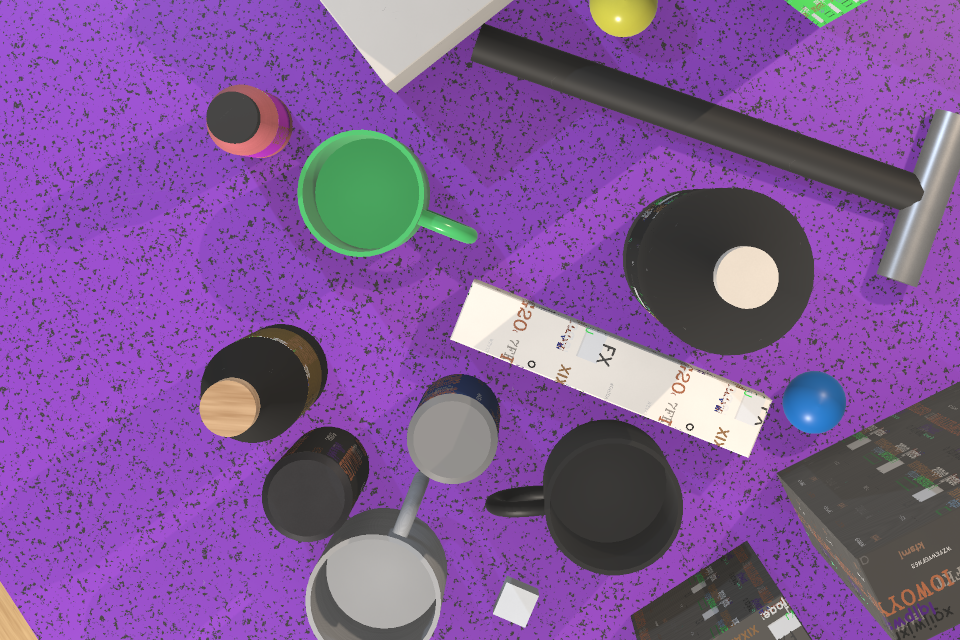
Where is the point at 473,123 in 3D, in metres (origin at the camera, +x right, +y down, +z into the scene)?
(-0.004, -0.126, 1.240)

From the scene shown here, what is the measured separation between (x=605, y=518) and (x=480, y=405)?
17.3 cm

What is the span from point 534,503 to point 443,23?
11.54 inches

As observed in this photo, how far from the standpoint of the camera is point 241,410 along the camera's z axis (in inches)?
40.25

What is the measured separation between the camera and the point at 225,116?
1.122m

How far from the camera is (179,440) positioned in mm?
1257

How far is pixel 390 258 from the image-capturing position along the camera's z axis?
1247mm

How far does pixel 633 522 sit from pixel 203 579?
0.928ft

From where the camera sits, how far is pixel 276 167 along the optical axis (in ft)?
4.084

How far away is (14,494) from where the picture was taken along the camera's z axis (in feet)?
4.140

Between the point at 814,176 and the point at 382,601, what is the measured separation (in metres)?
0.389

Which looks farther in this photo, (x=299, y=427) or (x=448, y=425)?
(x=299, y=427)

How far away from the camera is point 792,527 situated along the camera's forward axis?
1252 millimetres

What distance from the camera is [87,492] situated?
126.1 cm

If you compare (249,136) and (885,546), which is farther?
(249,136)

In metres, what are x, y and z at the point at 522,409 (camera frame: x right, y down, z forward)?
(0.028, 0.058, 1.251)

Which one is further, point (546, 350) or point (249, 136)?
point (546, 350)

